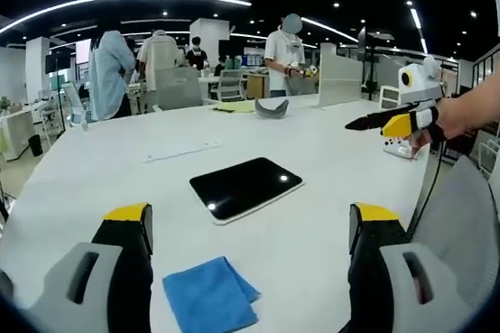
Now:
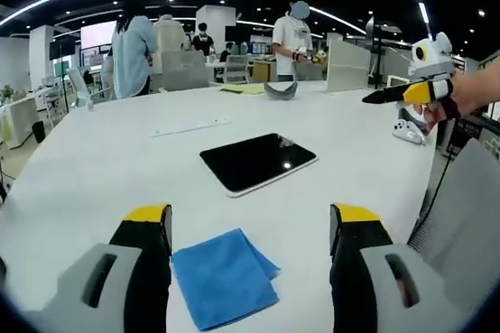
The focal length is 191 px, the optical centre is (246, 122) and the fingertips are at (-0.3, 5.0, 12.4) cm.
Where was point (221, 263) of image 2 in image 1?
[207, 287]
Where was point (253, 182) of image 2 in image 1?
[239, 210]
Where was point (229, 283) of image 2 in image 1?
[213, 307]
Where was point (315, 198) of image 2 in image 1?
[301, 223]
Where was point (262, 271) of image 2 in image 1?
[243, 295]
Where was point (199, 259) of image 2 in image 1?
[187, 283]
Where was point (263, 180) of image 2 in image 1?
[249, 207]
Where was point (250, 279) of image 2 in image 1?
[232, 303]
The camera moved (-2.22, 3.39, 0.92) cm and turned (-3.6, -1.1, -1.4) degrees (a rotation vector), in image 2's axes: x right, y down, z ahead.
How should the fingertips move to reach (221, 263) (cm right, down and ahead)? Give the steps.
In image 1: (207, 287)
Lens distortion: too large to triangulate
Depth by eye ≈ 17.0 cm
Right of the camera ≈ -2.8 cm
Down from the camera ≈ 15.8 cm
From the fingertips = (right, down, depth) - fingertips = (-2.8, 15.8, 17.0) - (-0.3, 5.0, 12.4) = (-2.5, 10.8, 4.6) cm
Between the fingers? no
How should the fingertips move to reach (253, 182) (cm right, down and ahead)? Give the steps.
In image 1: (239, 210)
Lens distortion: too large to triangulate
Depth by eye ≈ 32.4 cm
Right of the camera ≈ 1.2 cm
Down from the camera ≈ 10.5 cm
From the fingertips = (right, down, depth) - fingertips = (1.2, 10.5, 32.4) - (-0.3, 5.0, 12.4) = (1.5, 5.5, 20.0) cm
Between the fingers? no
